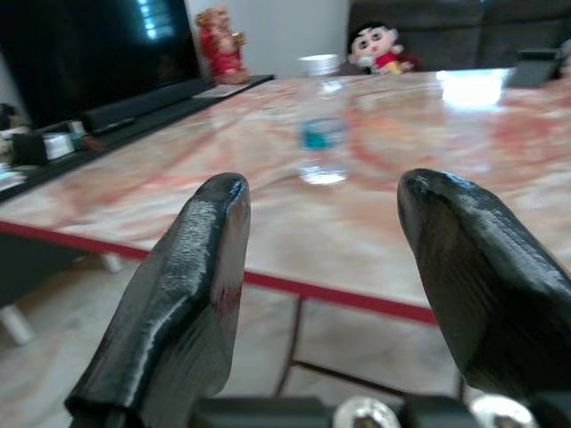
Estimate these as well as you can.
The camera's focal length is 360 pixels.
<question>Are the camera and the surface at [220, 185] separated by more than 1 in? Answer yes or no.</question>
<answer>yes</answer>
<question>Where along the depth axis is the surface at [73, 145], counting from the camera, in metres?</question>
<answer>1.204 m</answer>
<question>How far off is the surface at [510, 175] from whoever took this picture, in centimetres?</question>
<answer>39.1 cm</answer>
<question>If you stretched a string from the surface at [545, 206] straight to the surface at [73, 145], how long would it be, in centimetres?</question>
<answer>130.2 cm</answer>
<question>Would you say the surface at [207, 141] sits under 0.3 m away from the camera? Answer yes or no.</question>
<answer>no</answer>
